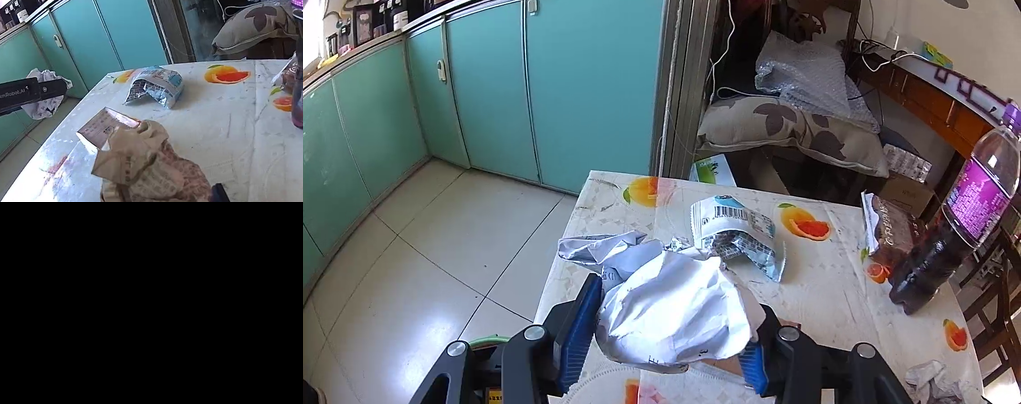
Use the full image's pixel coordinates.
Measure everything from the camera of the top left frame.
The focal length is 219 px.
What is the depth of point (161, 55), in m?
0.854
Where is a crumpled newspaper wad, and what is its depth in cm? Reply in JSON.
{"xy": [157, 191], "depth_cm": 9.1}
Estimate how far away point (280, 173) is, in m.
0.165
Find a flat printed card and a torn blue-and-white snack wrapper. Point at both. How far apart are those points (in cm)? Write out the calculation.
Flat printed card: pixel (104, 127), depth ≈ 25.2 cm
Torn blue-and-white snack wrapper: pixel (157, 85), depth ≈ 28.8 cm
Offset across the image ≈ 8.5 cm
Depth offset = 28.8 − 25.2 = 3.6 cm
Total distance = √(offset across the image² + depth offset²) = √(8.5² + 3.6²) = 9.2 cm
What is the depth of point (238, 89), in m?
0.272
